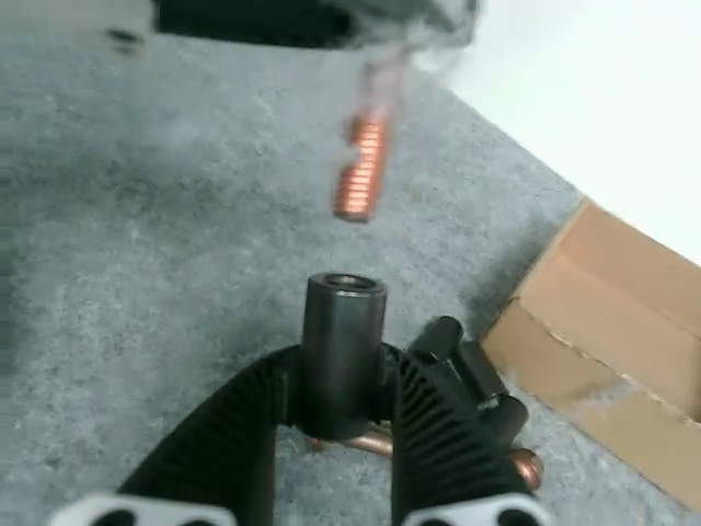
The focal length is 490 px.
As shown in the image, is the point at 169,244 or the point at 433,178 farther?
the point at 433,178

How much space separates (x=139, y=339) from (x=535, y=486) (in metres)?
0.199

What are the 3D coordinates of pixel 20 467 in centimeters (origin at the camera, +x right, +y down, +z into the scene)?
(-13.1, 7.8, 18.8)

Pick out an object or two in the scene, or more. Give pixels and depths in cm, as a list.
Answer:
- black sleeve [344, 329]: 11.0 cm

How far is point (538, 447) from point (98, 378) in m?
0.217

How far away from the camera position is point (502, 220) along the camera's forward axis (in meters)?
0.408

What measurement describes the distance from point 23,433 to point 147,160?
0.636 feet

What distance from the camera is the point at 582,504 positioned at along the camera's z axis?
0.241m

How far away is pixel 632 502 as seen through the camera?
25.0cm

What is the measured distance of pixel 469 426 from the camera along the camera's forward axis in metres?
0.093

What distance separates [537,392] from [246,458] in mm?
225

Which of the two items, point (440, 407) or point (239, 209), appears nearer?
point (440, 407)

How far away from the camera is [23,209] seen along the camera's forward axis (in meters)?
0.275

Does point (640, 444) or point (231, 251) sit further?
point (231, 251)

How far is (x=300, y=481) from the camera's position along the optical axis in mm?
212

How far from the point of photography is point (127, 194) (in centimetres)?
30.6

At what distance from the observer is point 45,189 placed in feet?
0.952

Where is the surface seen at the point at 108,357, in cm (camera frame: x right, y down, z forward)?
(-11.7, 4.3, 22.8)
